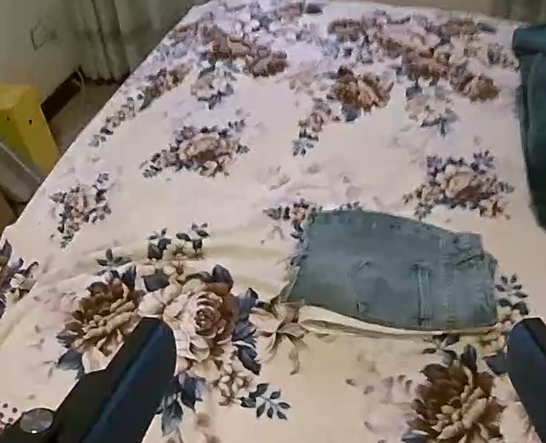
Input: Find the distance between the spot at pixel [344, 326] and the camera. Measure in m.
Output: 0.771
Input: Would you say the spot at pixel [302, 353] sits under 2 meters away from the camera? (Y/N)
Output: Y
Input: Which of these two is further from the camera: the spot at pixel [20, 98], the spot at pixel [507, 308]?
Output: spot at pixel [20, 98]
Input: Is the spot at pixel [169, 44] nearer the camera than the spot at pixel [222, 406] is? (Y/N)
Output: N
Input: Quick one: depth of the spot at pixel [501, 252], in m?
Output: 0.850
Input: Estimate the true distance between the spot at pixel [169, 44] and the spot at pixel [302, 353]. Measure in m.
Output: 1.214
Input: If you stretched a string from the spot at pixel [507, 308] straight to the spot at pixel [20, 98], how long would it be, in m?
Output: 1.797
